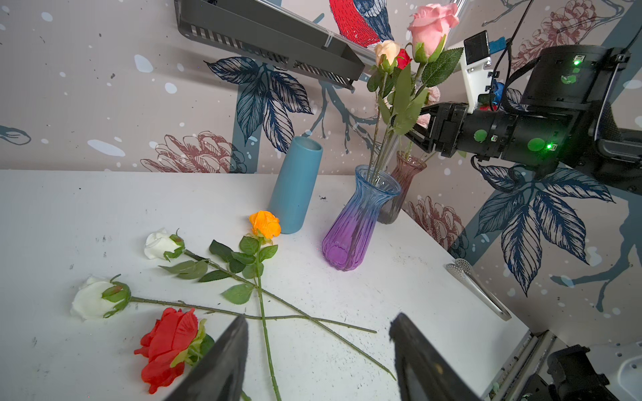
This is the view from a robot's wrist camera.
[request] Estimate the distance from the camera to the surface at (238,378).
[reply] Around 0.085 m
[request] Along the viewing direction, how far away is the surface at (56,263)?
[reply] Around 0.351 m
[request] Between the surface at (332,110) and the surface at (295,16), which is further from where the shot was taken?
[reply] The surface at (332,110)
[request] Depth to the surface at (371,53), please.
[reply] Around 0.687 m
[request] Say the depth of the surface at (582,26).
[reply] Around 0.530 m
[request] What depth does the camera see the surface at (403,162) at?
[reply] Around 0.673 m
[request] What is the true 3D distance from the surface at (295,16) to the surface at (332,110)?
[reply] Around 0.298 m
